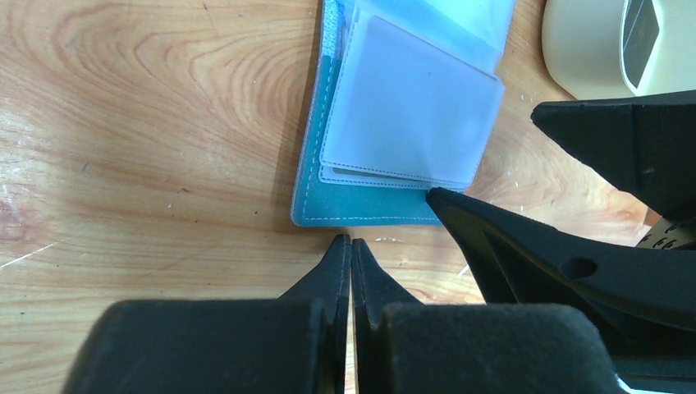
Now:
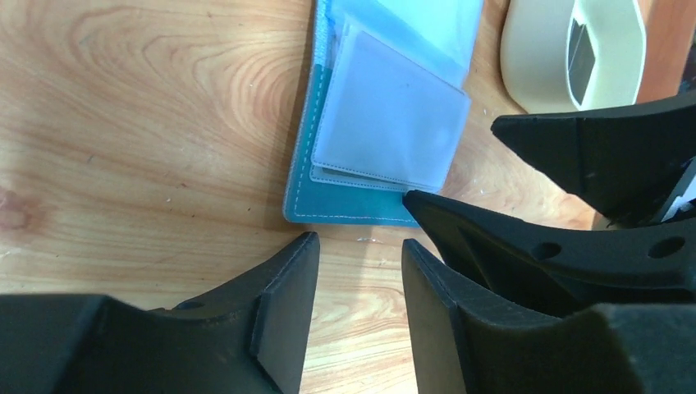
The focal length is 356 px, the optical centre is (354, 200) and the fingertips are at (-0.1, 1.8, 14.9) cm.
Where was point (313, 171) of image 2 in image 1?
[323, 171]
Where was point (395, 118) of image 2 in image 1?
[414, 110]
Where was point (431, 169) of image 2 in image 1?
[458, 164]
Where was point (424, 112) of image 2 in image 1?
[449, 103]
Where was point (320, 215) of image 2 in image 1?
[332, 218]
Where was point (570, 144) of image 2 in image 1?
[624, 135]
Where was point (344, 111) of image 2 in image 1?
[356, 105]
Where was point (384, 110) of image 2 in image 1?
[402, 103]
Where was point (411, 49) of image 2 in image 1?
[434, 33]
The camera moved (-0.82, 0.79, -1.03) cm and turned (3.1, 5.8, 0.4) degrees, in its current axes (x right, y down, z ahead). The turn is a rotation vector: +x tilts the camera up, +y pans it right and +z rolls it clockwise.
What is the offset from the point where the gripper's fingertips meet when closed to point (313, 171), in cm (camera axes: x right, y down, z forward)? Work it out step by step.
Match in image 1: (323, 171)
Lens distortion: small
Corrected for the turn = (323, 171) rotated by (-3.1, -5.8, -0.4) degrees = (286, 190)
Disparity in x = 286 - 313 = -27 px
Pixels from centre = 286 - 354 = -68 px
Depth = (focal length * move right - pixels from centre * move ahead) / disparity = (356 * (-0.82) - (-68) * (-1.03)) / (-27) = (-291.92 - 70.04) / (-27) = -361.96 / (-27) = 13.4 cm
Right of the camera = (x - centre x) * depth / focal length = (313 - 354) * 13.4 / 356 = -1.5 cm
Down from the camera = (y - centre y) * depth / focal length = (171 - 200) * 13.4 / 356 = -1.1 cm
From the fingertips = (right, down, depth) - fingertips = (-1.5, -1.1, 13.4) - (-0.1, 1.8, 14.9) = (-1.4, -2.9, -1.5) cm
Would closing now pinch that exact spot? no
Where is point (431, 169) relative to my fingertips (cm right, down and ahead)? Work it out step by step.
Match in image 1: (458, 164)
Lens distortion: small
Corrected for the turn = (458, 164) rotated by (-3.1, -5.8, -0.4) degrees = (419, 183)
Disparity in y = 183 - 169 = 14 px
Pixels from centre = 183 - 200 = -17 px
Depth = (focal length * move down - pixels from centre * move ahead) / disparity = (356 * 0.79 - (-17) * (-1.03)) / 14 = (281.24 - 17.51) / 14 = 263.73 / 14 = 18.8 cm
Right of the camera = (x - centre x) * depth / focal length = (431 - 354) * 18.8 / 356 = 4.1 cm
Down from the camera = (y - centre y) * depth / focal length = (169 - 200) * 18.8 / 356 = -1.6 cm
From the fingertips = (right, down, depth) - fingertips = (4.1, -1.6, 18.8) - (-0.1, 1.8, 14.9) = (4.2, -3.4, 3.9) cm
Would closing now pinch that exact spot? no
